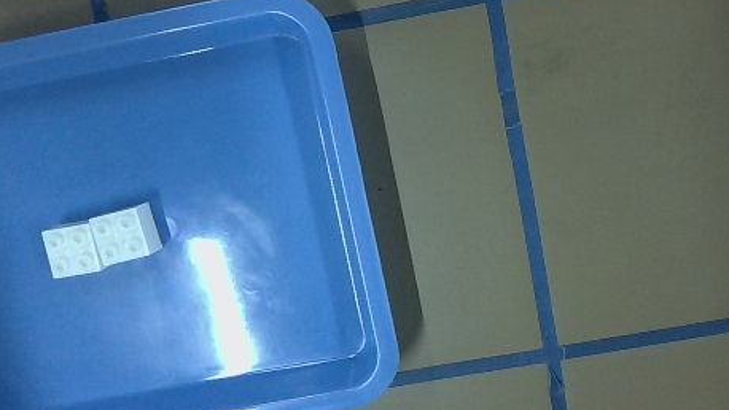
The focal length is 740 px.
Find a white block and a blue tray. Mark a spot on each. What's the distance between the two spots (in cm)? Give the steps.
White block: at (126, 235), depth ≈ 46.8 cm
Blue tray: at (204, 110), depth ≈ 47.4 cm
Offset across the image ≈ 9.3 cm
Depth offset = 47.4 - 46.8 = 0.6 cm
Total distance = √(offset across the image² + depth offset²) = √(9.3² + 0.6²) = 9.3 cm
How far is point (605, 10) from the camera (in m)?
0.46
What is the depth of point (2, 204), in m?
0.49
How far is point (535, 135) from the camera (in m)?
0.47
